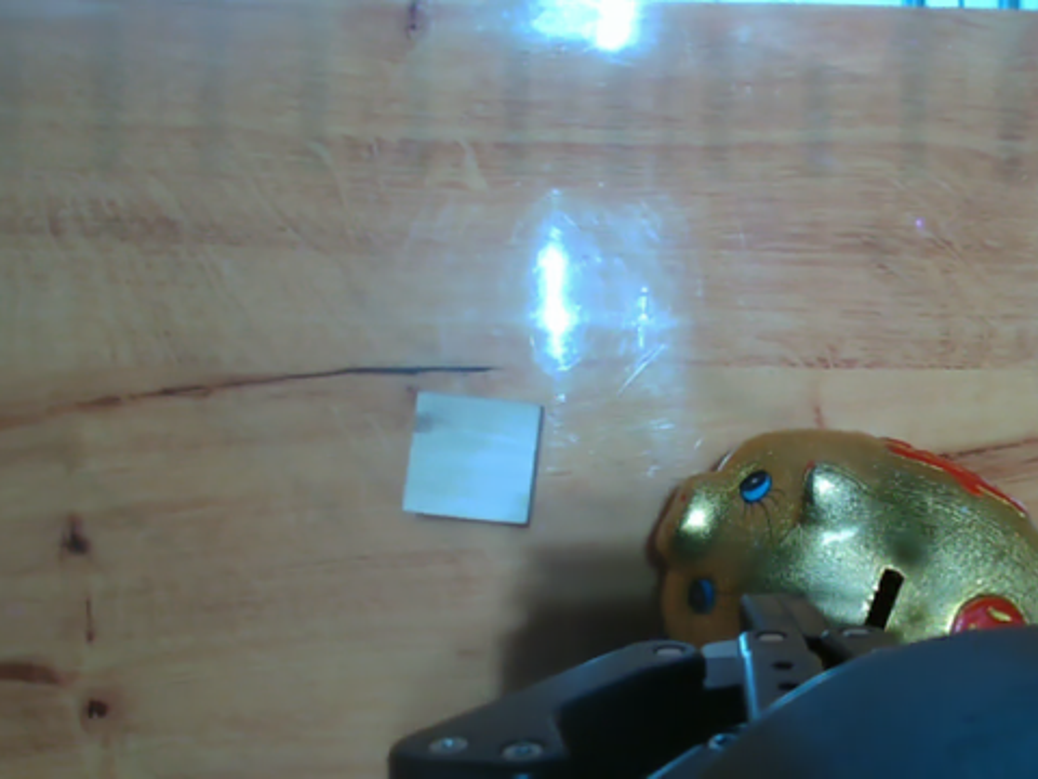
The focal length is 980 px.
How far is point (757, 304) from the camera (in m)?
0.449
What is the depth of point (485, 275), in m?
0.443
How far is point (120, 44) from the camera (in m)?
0.437
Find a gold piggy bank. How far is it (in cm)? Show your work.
Position in the image: (835, 518)
Edge pixels: (654, 539), (1036, 531)
Apparent size = √((1036 - 654)² + (539 - 531)²) = 382 px
True size ≈ 14.0 cm
Depth = focal length × true size / apparent size = 980 × 14.0 / 382 = 35.9 cm
